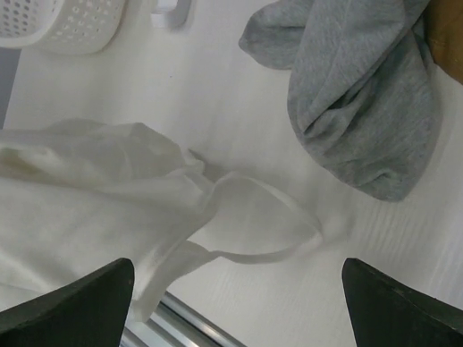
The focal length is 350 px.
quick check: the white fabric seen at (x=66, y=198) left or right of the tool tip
For the white fabric, it's left.
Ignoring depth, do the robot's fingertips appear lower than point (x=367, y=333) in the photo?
No.
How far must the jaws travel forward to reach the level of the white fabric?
Approximately 37 mm.
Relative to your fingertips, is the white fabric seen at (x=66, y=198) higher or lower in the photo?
In the photo, the white fabric seen at (x=66, y=198) appears higher than the fingertips.
